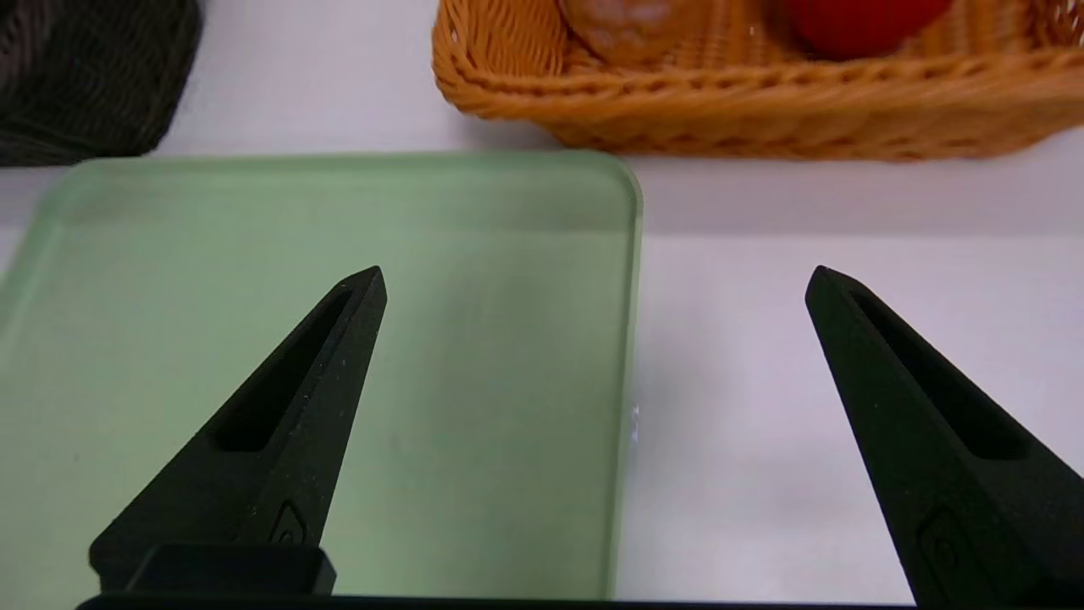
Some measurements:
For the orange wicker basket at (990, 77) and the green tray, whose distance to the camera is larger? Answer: green tray
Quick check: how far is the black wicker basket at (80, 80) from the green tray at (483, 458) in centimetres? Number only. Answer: 30.1
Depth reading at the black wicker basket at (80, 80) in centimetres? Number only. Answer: 29.9
